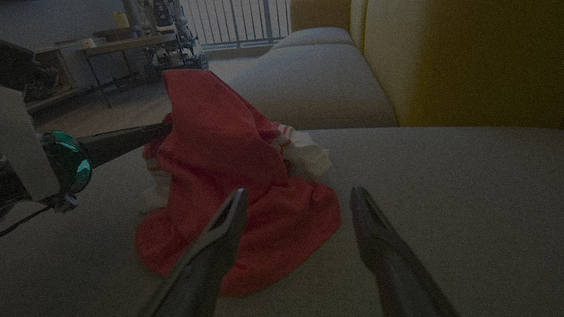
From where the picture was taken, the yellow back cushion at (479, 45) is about 40 cm away.
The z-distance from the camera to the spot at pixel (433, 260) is 20 cm.
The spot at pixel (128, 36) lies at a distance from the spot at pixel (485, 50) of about 306 cm.
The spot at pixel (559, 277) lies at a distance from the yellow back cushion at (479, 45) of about 37 cm.
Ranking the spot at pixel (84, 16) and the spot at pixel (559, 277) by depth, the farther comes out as the spot at pixel (84, 16).
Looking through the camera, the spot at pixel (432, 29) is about 43 cm away.
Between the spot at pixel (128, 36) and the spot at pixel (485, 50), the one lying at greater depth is the spot at pixel (128, 36).
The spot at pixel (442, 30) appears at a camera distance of 42 cm.
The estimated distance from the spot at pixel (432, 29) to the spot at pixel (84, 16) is 325 cm.
